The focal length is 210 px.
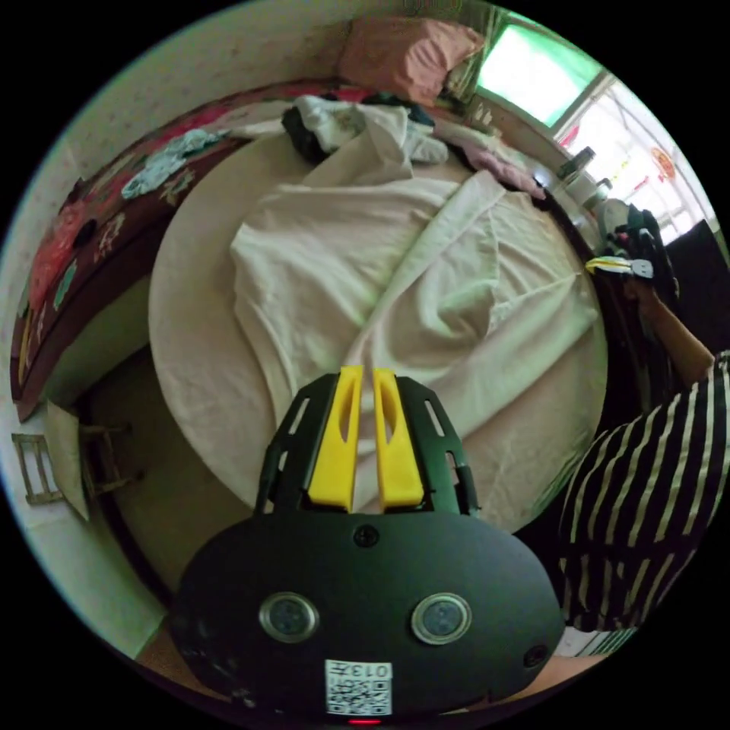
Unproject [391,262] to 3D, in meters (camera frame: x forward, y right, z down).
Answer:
(0.254, 0.030, -0.139)

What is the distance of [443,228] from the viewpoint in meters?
0.287

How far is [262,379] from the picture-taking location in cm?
20.5

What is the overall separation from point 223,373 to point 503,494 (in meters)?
0.385

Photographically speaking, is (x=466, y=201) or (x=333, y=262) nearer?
(x=333, y=262)

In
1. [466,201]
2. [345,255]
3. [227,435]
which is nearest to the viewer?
[227,435]

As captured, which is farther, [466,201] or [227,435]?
[466,201]

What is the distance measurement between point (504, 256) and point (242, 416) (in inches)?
18.33

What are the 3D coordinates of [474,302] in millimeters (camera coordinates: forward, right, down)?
(243, 133, -86)

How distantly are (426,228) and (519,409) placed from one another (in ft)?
0.993

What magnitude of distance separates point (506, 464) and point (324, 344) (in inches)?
11.19

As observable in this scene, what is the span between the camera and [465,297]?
24.7 cm

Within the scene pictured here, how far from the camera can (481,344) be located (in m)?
0.248

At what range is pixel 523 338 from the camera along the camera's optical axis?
27.0 centimetres

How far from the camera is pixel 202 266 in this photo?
0.691 feet

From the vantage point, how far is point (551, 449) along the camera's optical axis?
0.855 ft

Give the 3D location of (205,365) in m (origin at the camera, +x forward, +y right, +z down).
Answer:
(0.195, -0.181, -0.005)

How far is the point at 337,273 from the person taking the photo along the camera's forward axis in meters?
0.233

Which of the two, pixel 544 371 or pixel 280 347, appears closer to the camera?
pixel 280 347

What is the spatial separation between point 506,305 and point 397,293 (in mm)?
169

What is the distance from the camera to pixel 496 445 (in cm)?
23.9

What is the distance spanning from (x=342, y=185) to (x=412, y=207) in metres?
0.117

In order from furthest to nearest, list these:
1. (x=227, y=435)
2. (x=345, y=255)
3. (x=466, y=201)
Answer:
(x=466, y=201) → (x=345, y=255) → (x=227, y=435)
